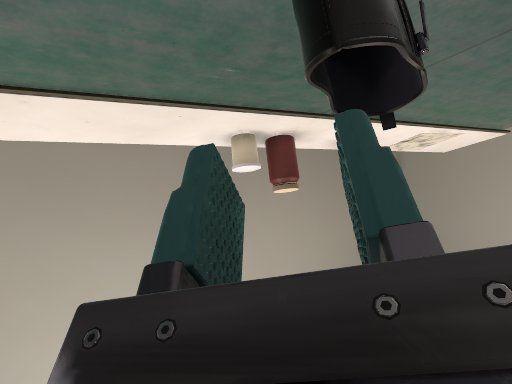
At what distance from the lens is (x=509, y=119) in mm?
1203

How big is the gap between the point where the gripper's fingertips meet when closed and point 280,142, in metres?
0.91

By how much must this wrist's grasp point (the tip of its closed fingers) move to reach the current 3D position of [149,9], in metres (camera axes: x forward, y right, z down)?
(0.318, -0.155, -0.237)

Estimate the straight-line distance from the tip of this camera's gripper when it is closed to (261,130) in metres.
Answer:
0.86

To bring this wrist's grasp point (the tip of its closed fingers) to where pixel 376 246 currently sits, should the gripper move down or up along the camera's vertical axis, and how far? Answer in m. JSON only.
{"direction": "down", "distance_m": 0.023}

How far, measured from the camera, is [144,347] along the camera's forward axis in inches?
2.62

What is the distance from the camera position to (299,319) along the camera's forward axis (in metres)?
0.06

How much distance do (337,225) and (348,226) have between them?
10.8cm

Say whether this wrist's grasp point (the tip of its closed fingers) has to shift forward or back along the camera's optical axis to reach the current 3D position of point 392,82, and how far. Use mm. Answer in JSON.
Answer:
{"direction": "forward", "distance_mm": 112}

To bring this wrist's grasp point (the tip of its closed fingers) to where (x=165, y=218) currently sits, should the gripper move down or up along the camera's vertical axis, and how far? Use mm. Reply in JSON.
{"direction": "down", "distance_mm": 18}

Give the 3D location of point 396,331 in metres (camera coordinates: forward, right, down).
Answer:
(0.055, 0.023, 0.023)

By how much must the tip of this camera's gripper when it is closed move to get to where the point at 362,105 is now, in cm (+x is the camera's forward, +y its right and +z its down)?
(12.3, 7.1, -5.6)

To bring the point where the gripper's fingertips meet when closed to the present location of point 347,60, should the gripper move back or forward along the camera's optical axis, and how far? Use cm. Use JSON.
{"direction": "forward", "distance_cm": 11.8}

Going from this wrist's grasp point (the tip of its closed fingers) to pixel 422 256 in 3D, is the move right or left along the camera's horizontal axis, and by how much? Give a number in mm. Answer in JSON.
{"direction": "right", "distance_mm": 23}

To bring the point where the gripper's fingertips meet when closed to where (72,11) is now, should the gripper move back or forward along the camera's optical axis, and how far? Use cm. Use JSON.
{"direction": "forward", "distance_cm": 30.6}

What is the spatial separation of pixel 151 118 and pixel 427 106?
2.529 feet

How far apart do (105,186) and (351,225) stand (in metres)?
1.76

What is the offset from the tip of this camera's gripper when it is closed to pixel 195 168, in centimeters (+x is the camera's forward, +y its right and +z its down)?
(-1.7, -3.1, 0.2)

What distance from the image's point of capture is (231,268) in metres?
0.12

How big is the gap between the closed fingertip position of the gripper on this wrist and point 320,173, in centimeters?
245.0
